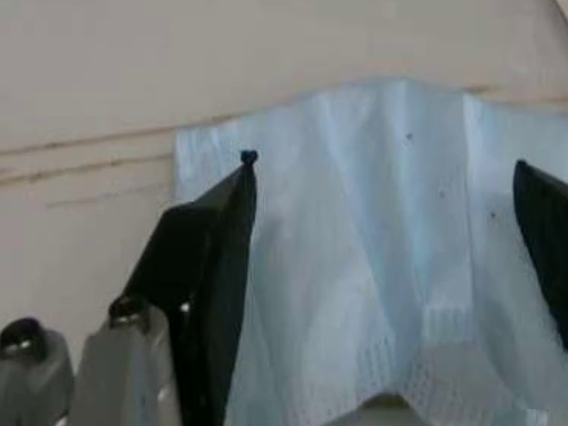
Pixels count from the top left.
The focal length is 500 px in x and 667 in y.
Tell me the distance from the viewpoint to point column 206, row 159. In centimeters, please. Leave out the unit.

16.1

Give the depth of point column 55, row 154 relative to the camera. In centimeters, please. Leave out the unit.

16.8

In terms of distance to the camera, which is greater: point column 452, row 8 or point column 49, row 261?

point column 452, row 8

